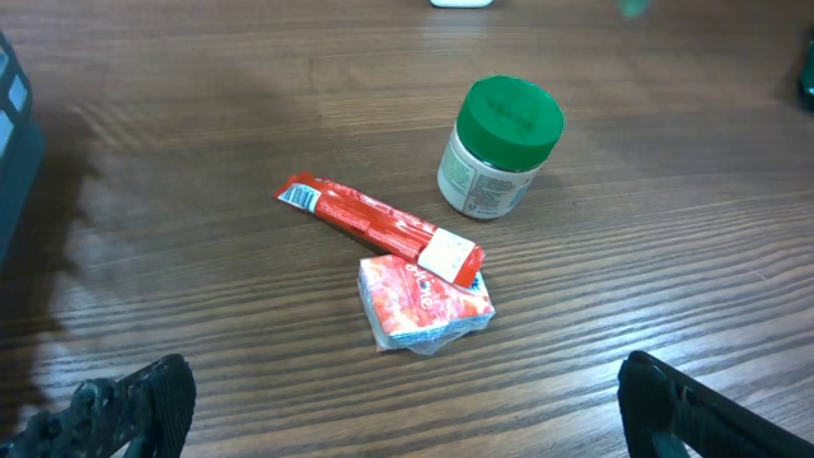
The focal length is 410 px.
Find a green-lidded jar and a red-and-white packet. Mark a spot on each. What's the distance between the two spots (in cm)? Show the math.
Green-lidded jar: at (506, 131), depth ≈ 25.1 cm
Red-and-white packet: at (427, 246), depth ≈ 25.2 cm
Difference in the image plane ≈ 8.5 cm
Depth difference = 25.2 − 25.1 = 0.1 cm
Total distance = √(difference in the image plane² + depth difference²) = √(8.5² + 0.1²) = 8.5 cm
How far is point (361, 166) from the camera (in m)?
0.325
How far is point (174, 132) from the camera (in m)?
0.310
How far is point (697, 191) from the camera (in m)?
0.380
